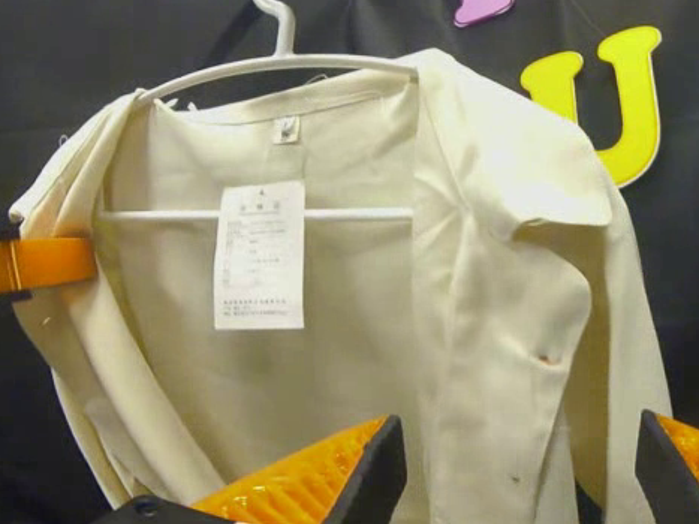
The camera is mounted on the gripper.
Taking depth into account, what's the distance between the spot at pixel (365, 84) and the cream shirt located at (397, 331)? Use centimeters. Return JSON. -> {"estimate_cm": 15.9}
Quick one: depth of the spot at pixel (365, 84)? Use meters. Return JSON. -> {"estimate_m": 0.257}
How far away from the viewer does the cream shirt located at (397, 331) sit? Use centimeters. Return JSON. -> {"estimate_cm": 26.7}
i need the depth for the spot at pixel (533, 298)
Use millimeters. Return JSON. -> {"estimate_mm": 208}
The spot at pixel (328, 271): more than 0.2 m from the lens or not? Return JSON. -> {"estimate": true}
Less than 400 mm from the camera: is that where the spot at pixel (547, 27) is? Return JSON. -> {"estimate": false}
